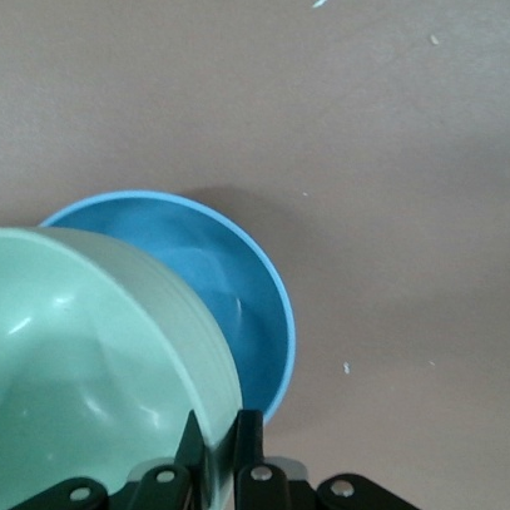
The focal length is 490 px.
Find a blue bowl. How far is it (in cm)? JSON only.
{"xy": [231, 297], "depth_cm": 25.0}
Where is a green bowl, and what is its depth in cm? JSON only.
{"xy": [68, 359], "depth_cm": 19.1}
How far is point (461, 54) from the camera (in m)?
0.228
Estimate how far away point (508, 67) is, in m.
0.228
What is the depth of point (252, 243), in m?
0.214
